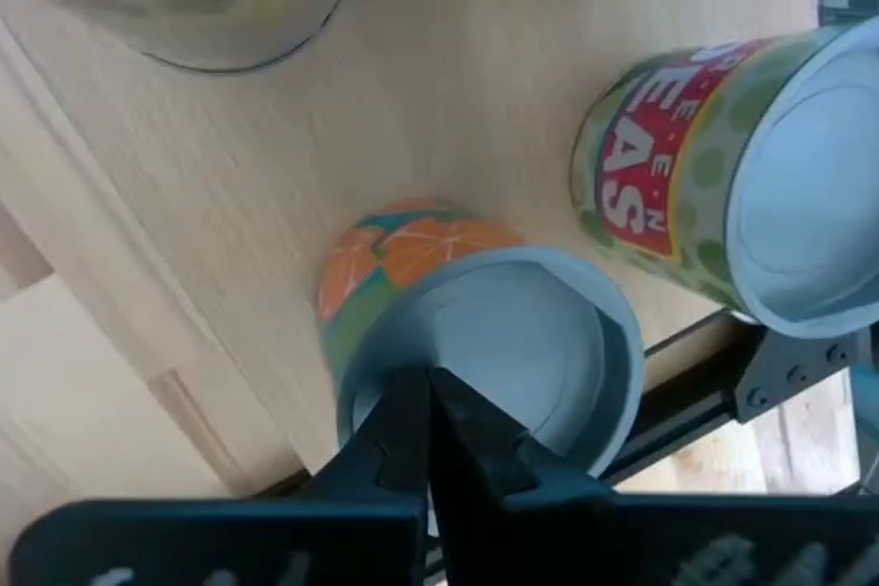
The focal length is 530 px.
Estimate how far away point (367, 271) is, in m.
0.12
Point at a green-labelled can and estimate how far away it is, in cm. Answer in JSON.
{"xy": [725, 170], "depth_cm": 10.2}
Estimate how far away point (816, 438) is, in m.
0.28
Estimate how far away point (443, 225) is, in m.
0.12
